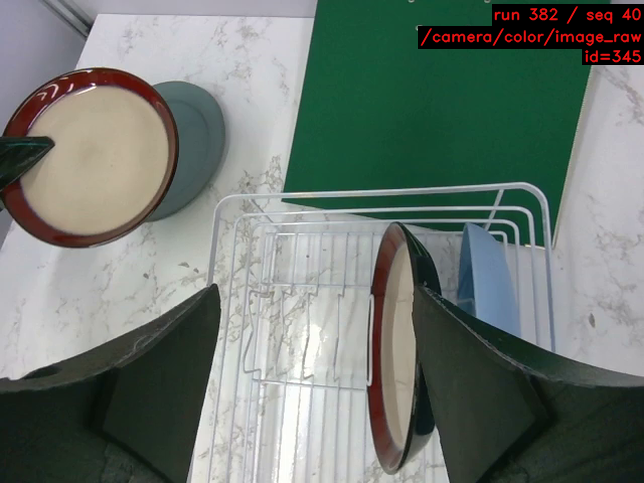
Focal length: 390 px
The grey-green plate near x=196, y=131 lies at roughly 0.571 metres from the camera.
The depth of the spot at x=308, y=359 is 0.458 metres.
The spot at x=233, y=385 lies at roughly 0.474 metres from the camera.
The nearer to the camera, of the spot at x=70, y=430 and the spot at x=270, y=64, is the spot at x=70, y=430.
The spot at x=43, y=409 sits 0.054 metres from the camera.
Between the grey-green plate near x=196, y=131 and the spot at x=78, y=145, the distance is 0.169 metres.
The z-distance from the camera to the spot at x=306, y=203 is 0.498 metres.
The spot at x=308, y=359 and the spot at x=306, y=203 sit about 0.190 metres from each other.
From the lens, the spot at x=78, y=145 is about 0.439 metres away.
